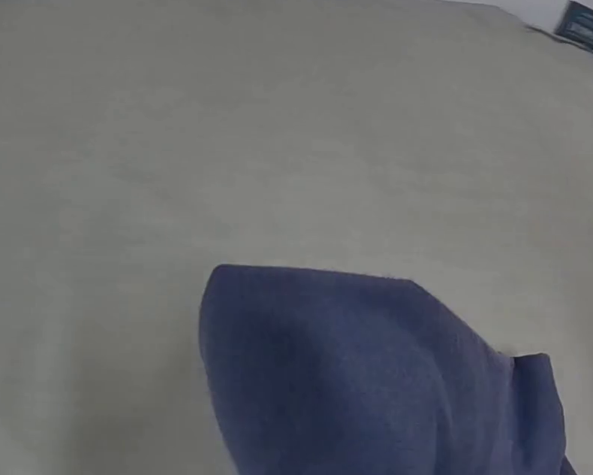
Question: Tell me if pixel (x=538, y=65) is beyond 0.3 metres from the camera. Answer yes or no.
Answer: yes

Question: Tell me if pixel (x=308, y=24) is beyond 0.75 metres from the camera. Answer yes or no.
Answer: no

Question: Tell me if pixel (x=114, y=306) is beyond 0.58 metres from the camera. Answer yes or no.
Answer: no

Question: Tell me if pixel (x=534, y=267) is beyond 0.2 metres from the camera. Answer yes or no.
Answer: yes

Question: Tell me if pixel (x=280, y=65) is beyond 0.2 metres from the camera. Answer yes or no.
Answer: yes

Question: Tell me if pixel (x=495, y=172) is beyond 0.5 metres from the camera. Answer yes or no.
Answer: no

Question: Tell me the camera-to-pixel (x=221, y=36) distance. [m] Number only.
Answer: 0.508

